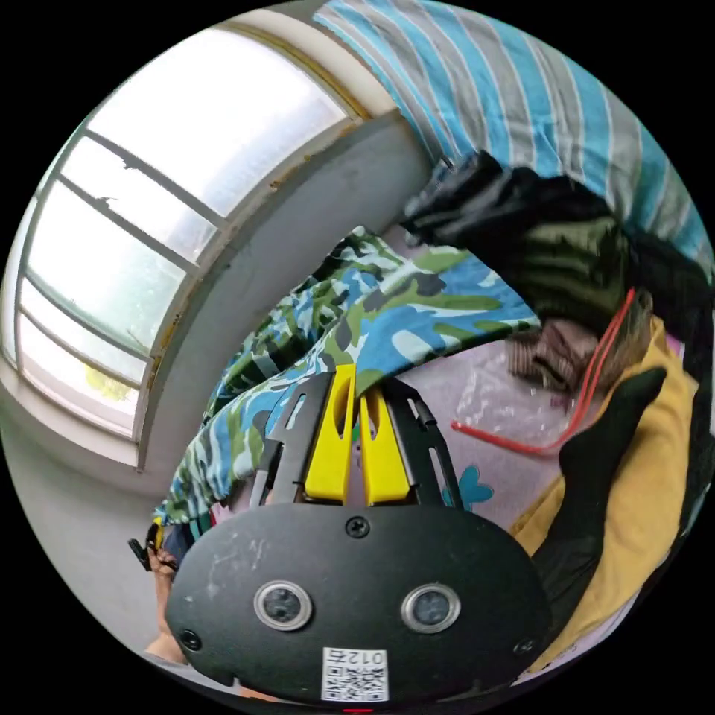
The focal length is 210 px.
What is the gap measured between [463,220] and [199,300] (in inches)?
41.01

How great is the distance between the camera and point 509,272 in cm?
37.4

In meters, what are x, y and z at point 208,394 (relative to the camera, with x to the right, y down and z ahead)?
(-0.909, 0.189, 1.098)

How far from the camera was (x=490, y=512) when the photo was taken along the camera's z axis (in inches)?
12.86

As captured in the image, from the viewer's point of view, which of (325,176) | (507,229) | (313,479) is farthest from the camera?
(325,176)

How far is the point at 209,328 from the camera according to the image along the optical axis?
0.892 metres

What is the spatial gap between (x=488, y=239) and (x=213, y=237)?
1.209m

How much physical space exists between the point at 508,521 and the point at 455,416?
282 mm

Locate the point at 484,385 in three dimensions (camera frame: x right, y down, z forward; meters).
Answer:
(0.316, 0.053, 0.455)

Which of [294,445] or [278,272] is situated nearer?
[294,445]

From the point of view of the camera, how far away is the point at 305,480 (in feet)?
0.199

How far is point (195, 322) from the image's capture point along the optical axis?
0.836 metres

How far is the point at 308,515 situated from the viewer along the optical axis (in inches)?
1.77

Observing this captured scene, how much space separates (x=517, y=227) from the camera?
0.296 m

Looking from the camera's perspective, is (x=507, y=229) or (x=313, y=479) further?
(x=507, y=229)

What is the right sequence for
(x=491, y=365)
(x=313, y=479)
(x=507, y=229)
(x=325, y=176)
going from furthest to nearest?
(x=325, y=176), (x=491, y=365), (x=507, y=229), (x=313, y=479)

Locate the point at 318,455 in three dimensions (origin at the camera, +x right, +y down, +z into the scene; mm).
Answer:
(-13, 32, 68)

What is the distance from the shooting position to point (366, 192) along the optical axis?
0.814 meters

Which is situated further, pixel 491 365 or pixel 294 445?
pixel 491 365

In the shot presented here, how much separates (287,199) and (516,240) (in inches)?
33.58

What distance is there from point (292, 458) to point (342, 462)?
0.017m

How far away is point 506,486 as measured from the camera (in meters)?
0.333

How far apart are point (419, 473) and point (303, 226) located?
40.39 inches
